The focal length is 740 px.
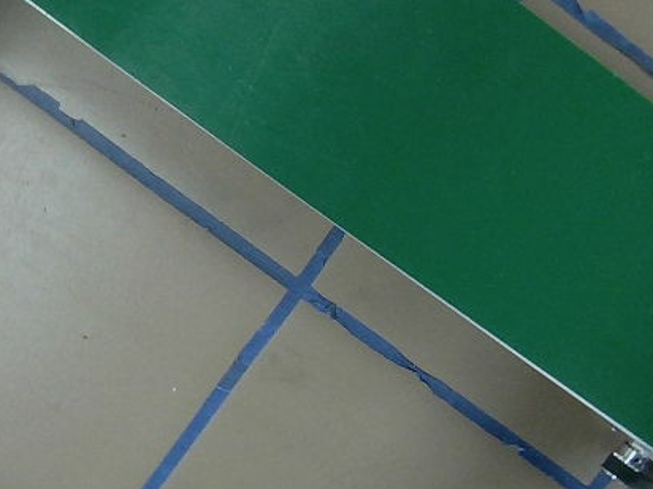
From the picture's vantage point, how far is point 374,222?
0.399m

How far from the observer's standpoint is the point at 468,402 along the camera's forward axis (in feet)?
1.580

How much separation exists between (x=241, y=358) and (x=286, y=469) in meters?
0.081

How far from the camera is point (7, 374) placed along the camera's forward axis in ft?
1.553

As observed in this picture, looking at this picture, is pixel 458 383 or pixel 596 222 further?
pixel 458 383

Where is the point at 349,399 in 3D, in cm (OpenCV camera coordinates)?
(1.5, 10.2, 48.0)

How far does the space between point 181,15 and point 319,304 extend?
19.4 cm

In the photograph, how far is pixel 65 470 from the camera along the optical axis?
479 mm

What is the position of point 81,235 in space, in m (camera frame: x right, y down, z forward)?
(-0.158, -0.006, 0.468)

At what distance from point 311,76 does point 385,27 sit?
4.6 cm

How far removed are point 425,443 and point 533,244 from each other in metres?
0.160

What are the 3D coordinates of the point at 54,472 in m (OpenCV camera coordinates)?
(-0.183, 0.154, 0.479)

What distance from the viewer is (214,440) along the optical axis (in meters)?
0.480

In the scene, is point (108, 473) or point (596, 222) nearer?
point (596, 222)

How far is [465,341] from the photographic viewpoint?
0.479 metres

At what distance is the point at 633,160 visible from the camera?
40.1cm

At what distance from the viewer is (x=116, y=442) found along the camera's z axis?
0.478 m

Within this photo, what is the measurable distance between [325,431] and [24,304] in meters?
0.214

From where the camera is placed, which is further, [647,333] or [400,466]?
[400,466]

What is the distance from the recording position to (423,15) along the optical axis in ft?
1.295

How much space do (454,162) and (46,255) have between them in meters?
0.263
